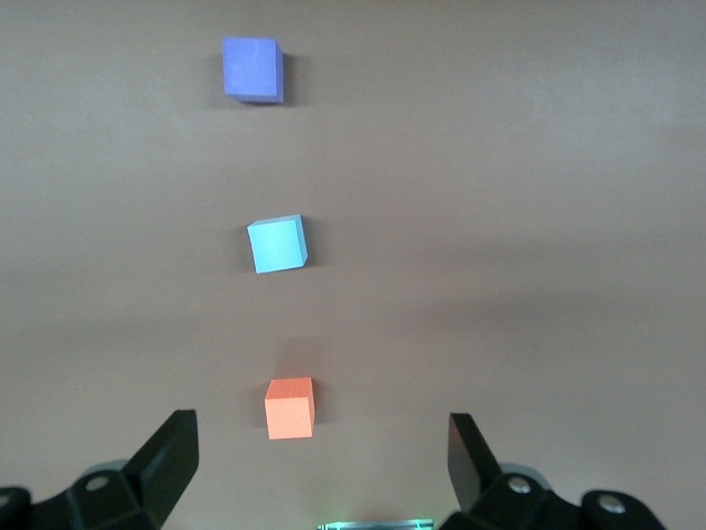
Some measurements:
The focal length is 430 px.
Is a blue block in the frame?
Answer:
Yes
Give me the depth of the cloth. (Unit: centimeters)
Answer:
No cloth in this image
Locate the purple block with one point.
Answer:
column 252, row 69
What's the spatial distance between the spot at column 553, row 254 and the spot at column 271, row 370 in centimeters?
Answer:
44.4 cm
